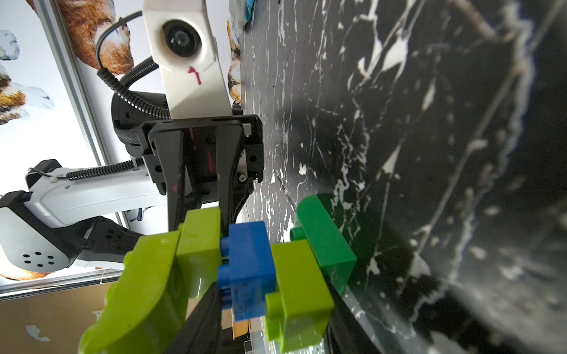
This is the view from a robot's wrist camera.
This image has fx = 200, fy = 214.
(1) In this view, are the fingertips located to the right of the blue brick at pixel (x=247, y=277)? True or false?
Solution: true
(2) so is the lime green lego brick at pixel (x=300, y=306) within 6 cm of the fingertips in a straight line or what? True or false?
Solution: true
